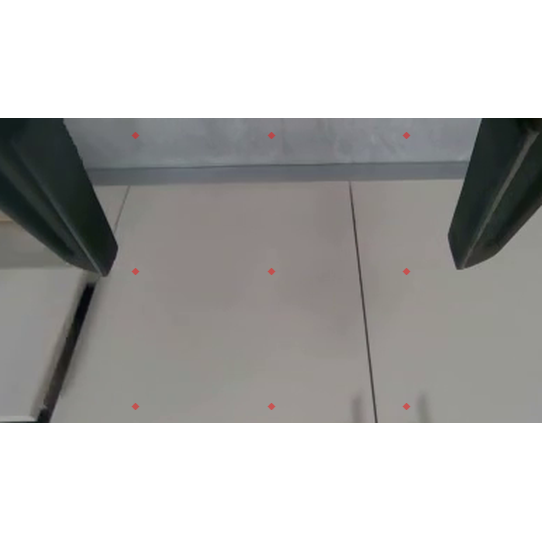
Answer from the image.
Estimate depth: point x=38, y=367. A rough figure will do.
Around 0.68 m.
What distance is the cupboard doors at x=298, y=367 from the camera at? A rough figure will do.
It's roughly 0.63 m from the lens.
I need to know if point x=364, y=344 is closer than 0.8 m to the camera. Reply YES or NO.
YES
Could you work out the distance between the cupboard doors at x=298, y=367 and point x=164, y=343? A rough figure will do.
About 0.20 m, straight-line.
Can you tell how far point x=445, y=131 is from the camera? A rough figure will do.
0.86 m from the camera.
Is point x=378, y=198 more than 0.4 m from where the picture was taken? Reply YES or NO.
YES
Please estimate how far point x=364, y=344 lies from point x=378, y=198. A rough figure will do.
Around 0.30 m.
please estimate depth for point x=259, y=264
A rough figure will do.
Its depth is about 0.75 m.
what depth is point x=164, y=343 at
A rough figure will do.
0.68 m from the camera.
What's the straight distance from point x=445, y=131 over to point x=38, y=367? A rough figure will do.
It comes to 0.81 m.
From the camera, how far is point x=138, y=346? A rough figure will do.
That's 0.68 m.
